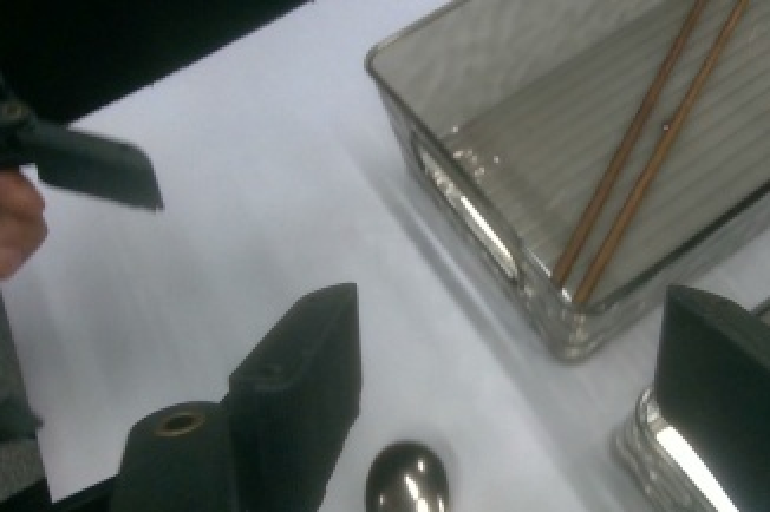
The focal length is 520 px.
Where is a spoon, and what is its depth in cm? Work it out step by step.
Pixel: (409, 482)
Edges: (367, 503), (447, 503)
Size in pixels = 447 − 367 = 80 px
Actual size ≈ 3.3 cm
Distance = focal length × actual size ÷ size in pixels = 520 × 3.3 ÷ 80 = 21.4 cm
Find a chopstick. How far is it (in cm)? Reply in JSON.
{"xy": [631, 206], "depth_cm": 26.0}
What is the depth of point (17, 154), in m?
0.164
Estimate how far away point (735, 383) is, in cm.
7.5
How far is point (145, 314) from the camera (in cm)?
27.5
